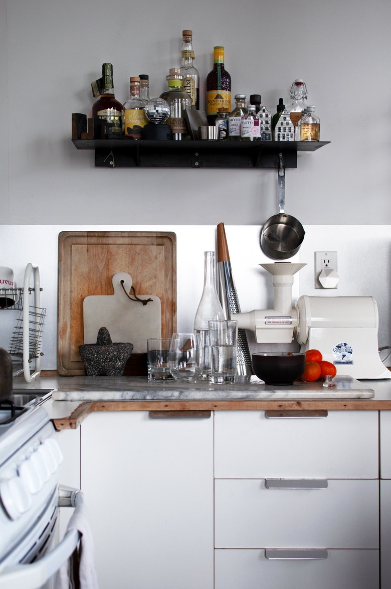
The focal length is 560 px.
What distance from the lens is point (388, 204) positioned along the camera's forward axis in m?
2.13

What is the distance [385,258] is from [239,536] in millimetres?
1177

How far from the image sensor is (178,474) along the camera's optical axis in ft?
5.01

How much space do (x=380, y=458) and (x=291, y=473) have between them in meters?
0.25

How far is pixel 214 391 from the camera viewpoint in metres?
1.58

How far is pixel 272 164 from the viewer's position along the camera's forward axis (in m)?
2.10

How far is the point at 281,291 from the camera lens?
6.54 feet

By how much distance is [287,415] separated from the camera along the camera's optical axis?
60.6 inches

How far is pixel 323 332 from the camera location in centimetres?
188

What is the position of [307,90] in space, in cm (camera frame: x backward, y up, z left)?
(-210, 77, -42)

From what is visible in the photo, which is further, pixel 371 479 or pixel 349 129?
pixel 349 129

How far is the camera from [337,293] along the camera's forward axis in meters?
2.13

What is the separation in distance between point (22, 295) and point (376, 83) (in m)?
1.56

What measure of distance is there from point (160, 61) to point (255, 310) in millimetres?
994

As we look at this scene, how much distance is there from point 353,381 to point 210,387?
18.2 inches

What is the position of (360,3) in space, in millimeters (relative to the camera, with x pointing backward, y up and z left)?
(-2111, 1102, -625)

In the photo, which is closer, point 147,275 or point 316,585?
point 316,585

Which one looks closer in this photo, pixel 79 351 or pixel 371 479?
pixel 371 479

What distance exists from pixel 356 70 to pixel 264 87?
36 centimetres

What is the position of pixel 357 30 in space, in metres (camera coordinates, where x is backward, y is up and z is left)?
(-2.11, 1.00, -0.62)

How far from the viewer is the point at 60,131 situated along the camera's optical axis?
6.85ft
